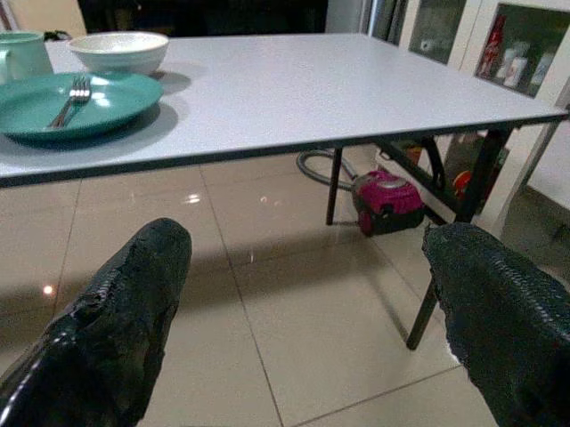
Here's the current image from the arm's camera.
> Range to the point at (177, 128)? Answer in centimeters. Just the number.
44.4
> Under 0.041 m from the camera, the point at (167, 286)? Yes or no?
no
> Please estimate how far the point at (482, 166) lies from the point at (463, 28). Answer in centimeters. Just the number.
64.8
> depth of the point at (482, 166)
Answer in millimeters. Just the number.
671
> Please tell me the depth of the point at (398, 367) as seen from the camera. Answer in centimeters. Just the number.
91.1
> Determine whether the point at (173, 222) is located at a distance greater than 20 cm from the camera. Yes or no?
no
